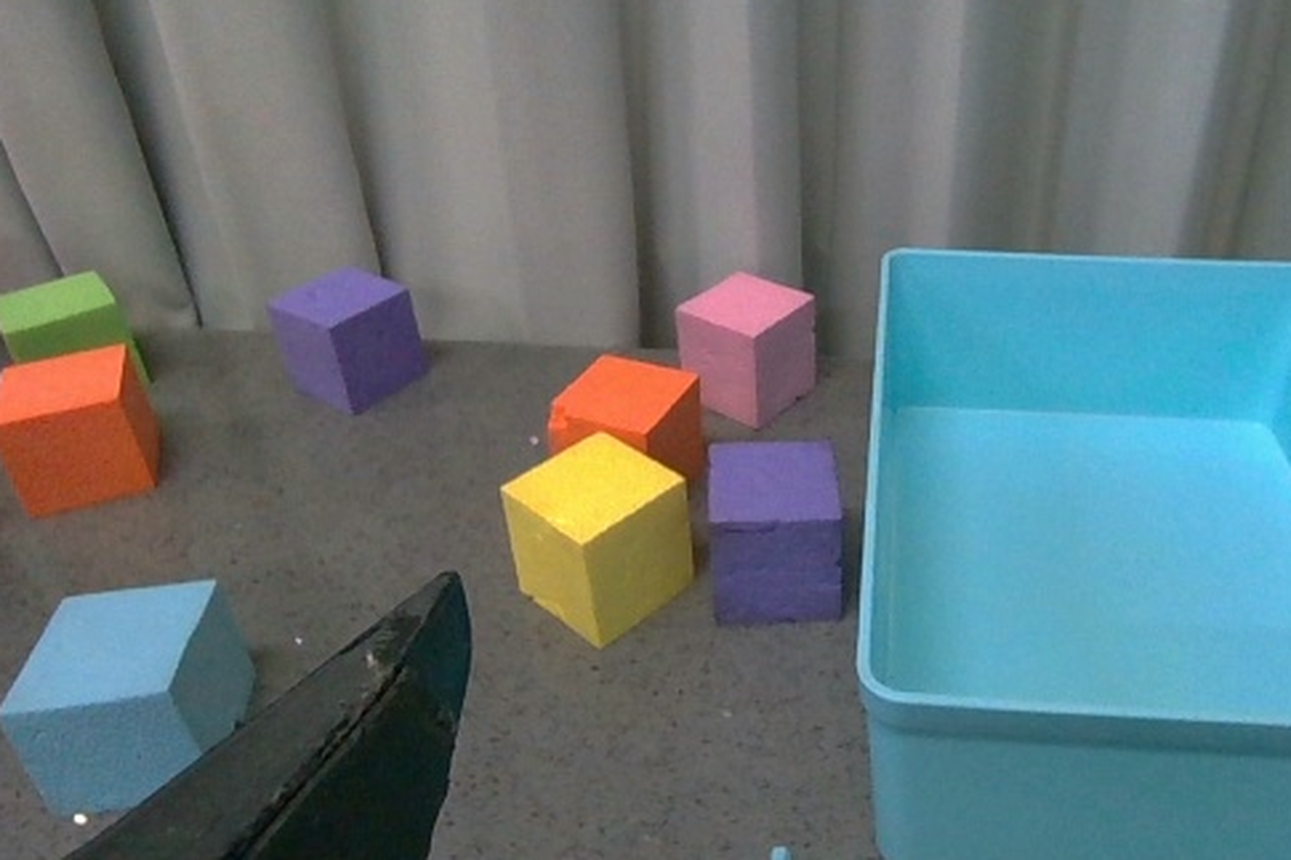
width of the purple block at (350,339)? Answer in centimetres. roughly 8.4 centimetres
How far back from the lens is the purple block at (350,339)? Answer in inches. About 24.7 inches.
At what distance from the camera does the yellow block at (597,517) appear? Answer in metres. About 0.452 metres from the camera.
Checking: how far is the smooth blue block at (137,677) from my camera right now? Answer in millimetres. About 380 millimetres.
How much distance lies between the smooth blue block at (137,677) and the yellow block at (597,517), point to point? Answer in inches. Estimated: 6.9 inches.
